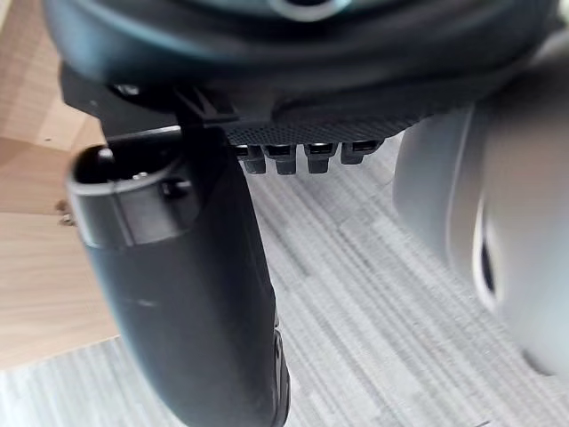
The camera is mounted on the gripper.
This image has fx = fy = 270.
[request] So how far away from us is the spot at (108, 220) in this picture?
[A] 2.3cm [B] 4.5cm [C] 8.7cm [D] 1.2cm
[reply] B
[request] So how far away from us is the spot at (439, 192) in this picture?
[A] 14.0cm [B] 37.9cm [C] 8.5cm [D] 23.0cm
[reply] C
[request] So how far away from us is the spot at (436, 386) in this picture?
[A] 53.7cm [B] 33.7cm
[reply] A
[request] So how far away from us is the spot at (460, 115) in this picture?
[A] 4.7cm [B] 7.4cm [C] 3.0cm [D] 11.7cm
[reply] B
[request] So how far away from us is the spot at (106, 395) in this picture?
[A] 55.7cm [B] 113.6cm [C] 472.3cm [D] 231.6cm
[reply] B
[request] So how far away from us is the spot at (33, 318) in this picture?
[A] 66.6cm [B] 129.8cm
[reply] A
